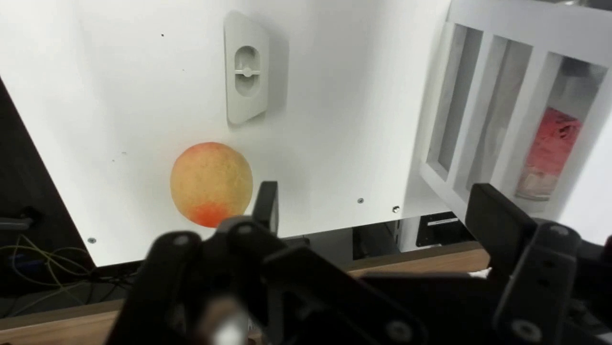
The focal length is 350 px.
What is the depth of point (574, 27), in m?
0.208
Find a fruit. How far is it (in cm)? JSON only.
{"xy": [211, 178], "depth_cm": 28.7}
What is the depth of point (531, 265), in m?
0.090
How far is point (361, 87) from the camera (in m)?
0.339
